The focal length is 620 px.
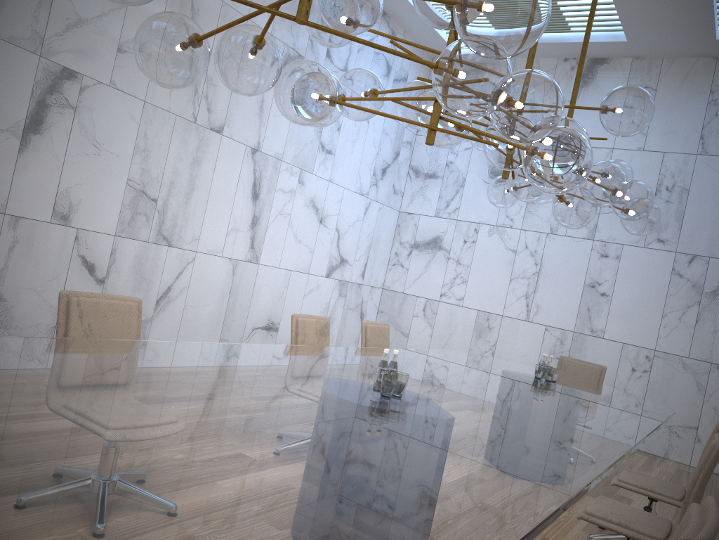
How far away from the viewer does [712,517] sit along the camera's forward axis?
1.46 m

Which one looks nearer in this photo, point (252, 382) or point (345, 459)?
point (345, 459)

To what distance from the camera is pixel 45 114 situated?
4935mm

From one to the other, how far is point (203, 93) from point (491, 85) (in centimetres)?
468

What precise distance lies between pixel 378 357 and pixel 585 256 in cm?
495

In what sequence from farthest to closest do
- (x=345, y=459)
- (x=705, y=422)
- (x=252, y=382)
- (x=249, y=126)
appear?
(x=705, y=422) → (x=249, y=126) → (x=252, y=382) → (x=345, y=459)

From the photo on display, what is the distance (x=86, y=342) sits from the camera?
269 cm

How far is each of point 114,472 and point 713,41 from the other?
8320mm

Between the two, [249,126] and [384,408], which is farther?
[249,126]

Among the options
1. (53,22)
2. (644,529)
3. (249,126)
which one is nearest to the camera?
(644,529)

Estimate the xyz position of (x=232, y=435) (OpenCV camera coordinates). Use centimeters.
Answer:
(-37, 48, 182)

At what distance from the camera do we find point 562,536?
4.04 metres

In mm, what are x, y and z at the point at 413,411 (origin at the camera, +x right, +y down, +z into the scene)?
(237, 625, 2750)

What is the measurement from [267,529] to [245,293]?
6105 mm

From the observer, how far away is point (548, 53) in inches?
346

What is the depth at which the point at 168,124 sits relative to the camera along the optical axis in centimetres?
593

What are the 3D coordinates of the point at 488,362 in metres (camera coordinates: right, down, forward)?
(1.21, 0.87, 5.84)

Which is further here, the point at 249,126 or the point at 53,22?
the point at 249,126

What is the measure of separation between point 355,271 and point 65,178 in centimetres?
469

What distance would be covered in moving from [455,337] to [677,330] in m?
2.92

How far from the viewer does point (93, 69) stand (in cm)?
520

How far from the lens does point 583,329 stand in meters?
8.23

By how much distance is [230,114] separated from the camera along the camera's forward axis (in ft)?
21.5
